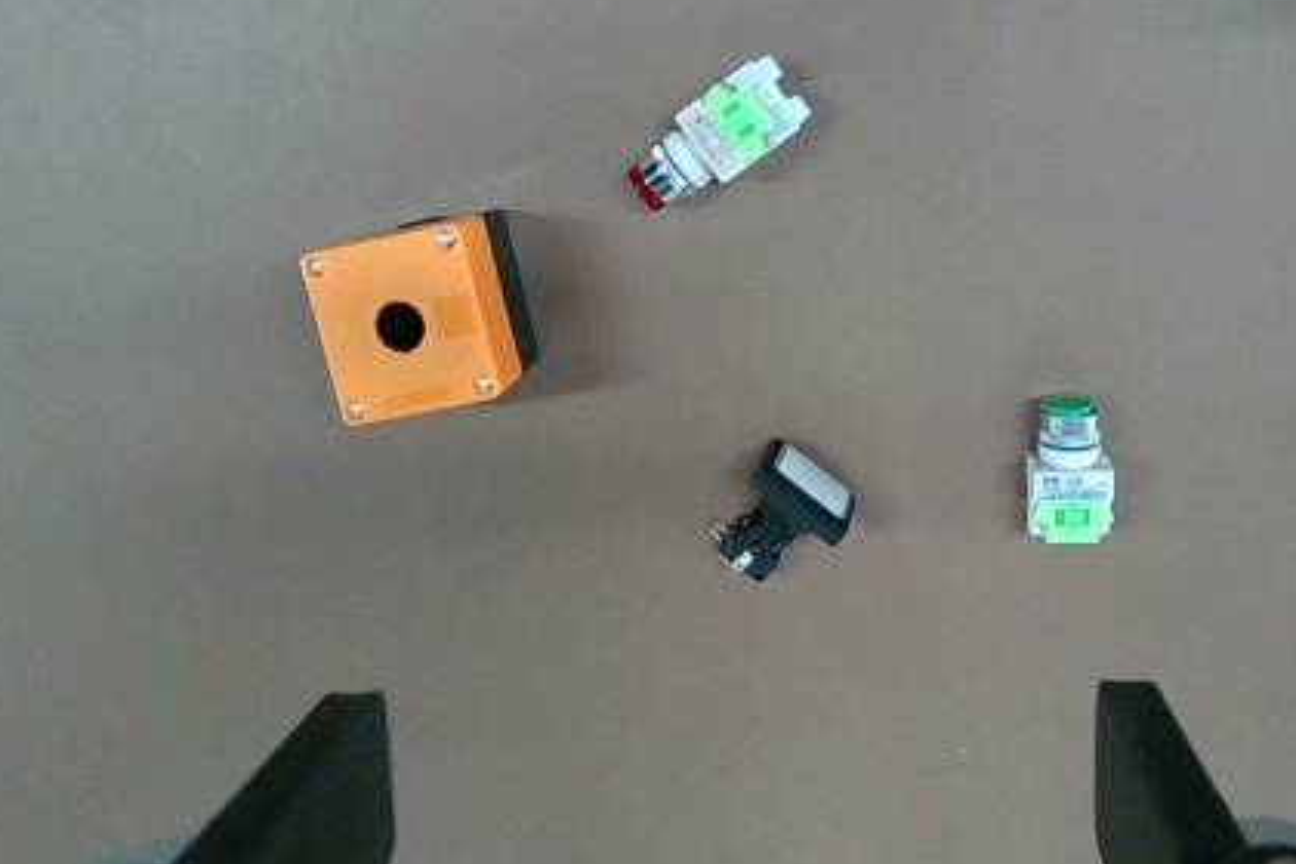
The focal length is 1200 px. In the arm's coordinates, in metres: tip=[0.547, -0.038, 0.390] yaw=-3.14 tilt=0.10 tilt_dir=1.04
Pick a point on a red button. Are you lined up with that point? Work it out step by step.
Red button: at (720, 140)
Spot straight below the gripper: (847, 248)
Gap right in the picture ≈ -0.054 m
Gap up in the picture ≈ 0.053 m
Picture right, in the arm's axes = (cos(yaw), sin(yaw)) = (cos(-3.14), sin(-3.14)) = (-1.000, -0.002)
Picture up, in the arm's axes = (-sin(yaw), cos(yaw)) = (0.002, -1.000)
Move = gap right × picture right + gap up × picture up = -0.054 × (-1.000, -0.002) + 0.053 × (0.002, -1.000) = (0.054, -0.053) m
Goal = tip + move = (0.547, -0.038) + (0.054, -0.053) = (0.601, -0.091) m
Distance to move = √(0.054² + (-0.053)²) = 0.076 m
Lined up (within 0.02 m)? 0.076 ≥ 0.02, so no
